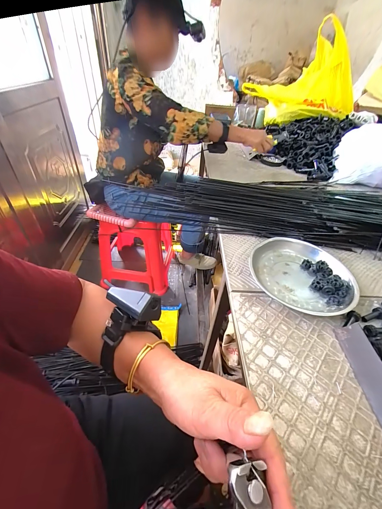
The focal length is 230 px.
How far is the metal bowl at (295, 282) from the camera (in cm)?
43.8
